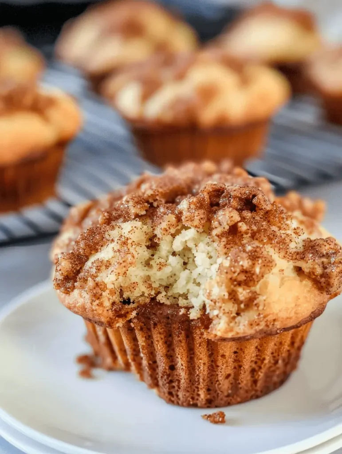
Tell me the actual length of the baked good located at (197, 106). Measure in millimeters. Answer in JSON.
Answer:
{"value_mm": 75}
